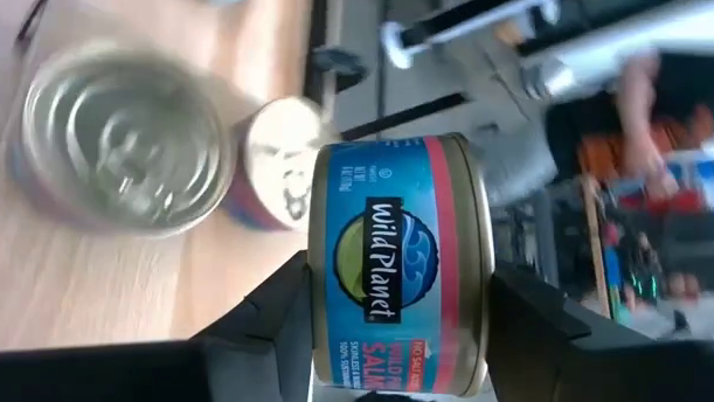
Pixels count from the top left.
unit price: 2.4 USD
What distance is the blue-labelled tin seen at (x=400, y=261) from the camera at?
0.09 m

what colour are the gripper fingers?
Black

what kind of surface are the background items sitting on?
They're on a light, wood-coloured surface.

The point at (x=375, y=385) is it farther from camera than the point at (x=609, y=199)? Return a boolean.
False

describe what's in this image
A gripper is holding a blue-labelled Wild Planet salmon tin on its side, with two more tins on a surface behind it and a blurry, cluttered room in the background.

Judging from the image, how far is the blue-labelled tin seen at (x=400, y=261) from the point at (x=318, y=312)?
0.02 m

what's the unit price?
2.4 USD

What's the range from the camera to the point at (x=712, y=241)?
2.94 m

